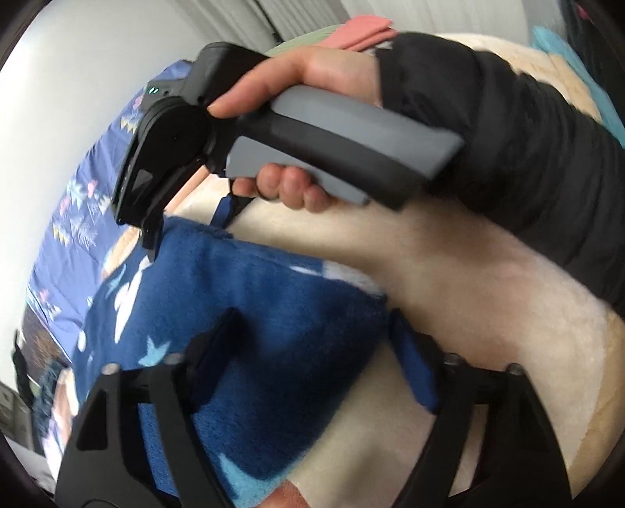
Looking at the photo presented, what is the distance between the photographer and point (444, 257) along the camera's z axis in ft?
0.46

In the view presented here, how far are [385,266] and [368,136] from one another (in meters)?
0.09

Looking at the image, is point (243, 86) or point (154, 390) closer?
point (154, 390)

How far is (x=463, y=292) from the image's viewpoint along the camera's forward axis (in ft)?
0.41

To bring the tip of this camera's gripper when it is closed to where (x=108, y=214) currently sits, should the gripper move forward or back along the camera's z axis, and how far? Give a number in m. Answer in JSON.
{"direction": "forward", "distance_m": 0.615}

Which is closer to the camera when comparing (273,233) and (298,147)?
(298,147)

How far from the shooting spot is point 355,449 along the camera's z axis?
10.2cm

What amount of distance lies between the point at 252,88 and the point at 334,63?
46 mm

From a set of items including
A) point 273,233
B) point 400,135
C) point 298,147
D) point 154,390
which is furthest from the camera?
point 273,233

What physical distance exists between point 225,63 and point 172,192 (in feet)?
0.29

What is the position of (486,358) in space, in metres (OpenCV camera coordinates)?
(0.102, 0.064, 0.101)

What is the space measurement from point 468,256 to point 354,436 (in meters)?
0.13

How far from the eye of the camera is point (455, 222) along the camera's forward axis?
0.482 feet

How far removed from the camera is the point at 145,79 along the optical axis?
79.2 centimetres

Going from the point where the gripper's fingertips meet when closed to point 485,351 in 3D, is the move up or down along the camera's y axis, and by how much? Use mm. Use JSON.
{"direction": "down", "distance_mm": 26}

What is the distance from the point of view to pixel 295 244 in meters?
0.19

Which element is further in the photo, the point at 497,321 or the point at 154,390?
the point at 497,321

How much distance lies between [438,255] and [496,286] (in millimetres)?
46

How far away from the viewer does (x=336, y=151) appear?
0.337 ft

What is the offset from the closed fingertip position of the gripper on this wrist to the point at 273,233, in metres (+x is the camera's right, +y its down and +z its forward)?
(-0.032, -0.048, 0.074)

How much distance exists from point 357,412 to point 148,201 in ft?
0.63

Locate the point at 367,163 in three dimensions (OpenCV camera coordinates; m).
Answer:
(0.024, -0.037, 0.098)

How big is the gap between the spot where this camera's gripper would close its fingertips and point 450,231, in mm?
108

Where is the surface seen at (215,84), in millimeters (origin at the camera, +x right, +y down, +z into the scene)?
(-53, -90, 101)

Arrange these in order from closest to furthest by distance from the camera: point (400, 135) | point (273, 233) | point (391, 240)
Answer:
point (400, 135), point (391, 240), point (273, 233)

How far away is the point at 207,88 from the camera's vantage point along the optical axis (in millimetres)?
100

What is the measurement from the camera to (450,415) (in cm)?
4.8
